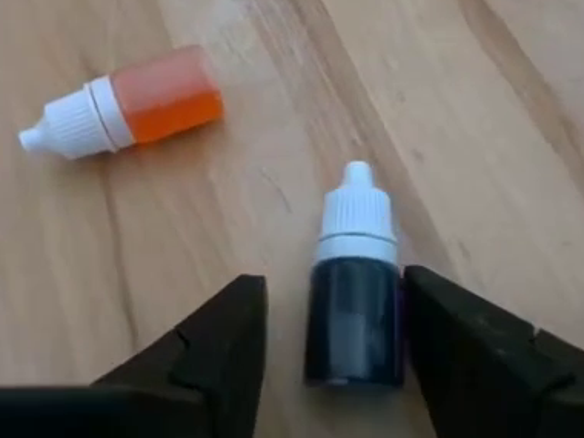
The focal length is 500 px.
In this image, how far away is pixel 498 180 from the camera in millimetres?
122

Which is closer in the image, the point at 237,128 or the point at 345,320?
the point at 345,320

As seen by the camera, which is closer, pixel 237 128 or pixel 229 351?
pixel 229 351

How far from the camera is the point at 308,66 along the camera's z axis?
0.443ft

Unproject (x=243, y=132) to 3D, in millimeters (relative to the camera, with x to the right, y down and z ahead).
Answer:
(-13, -22, 128)

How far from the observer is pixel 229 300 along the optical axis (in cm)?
8.6

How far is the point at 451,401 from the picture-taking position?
82 millimetres

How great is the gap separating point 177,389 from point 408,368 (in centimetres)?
6.1

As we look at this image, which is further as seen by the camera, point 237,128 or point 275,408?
point 237,128

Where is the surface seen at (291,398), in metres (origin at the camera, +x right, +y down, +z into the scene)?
(0.000, 0.037, 0.104)

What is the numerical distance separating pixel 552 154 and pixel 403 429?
76mm

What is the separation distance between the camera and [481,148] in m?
0.125

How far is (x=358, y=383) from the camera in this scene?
93mm

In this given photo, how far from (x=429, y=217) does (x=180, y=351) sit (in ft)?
0.235

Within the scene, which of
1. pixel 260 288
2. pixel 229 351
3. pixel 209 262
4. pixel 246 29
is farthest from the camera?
pixel 246 29

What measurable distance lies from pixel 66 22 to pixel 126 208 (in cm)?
6.4

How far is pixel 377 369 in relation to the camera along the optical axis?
3.66 inches

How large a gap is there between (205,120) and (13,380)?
72 mm

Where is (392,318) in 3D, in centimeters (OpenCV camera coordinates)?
(2.0, 1.9, 9.8)

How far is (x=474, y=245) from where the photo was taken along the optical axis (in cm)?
11.6

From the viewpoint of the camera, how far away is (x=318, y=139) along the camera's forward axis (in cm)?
12.7

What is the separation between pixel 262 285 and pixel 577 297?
71 millimetres

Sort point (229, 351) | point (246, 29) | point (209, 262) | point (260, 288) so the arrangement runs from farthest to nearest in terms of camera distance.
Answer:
1. point (246, 29)
2. point (209, 262)
3. point (260, 288)
4. point (229, 351)
